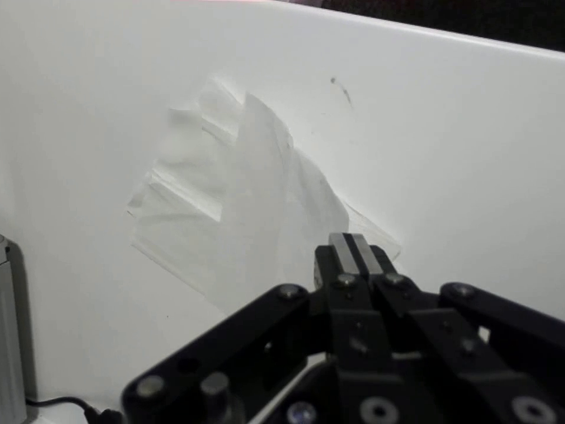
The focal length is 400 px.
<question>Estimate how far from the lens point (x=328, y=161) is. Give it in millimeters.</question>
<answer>Roughly 279mm.</answer>
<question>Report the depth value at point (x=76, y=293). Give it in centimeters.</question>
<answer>Roughly 43.4cm.</answer>
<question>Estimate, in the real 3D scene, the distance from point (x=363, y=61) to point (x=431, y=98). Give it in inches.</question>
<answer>Roughly 1.8in.</answer>
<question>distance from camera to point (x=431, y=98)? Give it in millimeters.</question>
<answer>Roughly 244mm.</answer>
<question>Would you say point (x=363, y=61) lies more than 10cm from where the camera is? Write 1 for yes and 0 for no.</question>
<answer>1</answer>
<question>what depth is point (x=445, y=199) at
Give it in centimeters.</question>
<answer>Roughly 25.9cm.</answer>
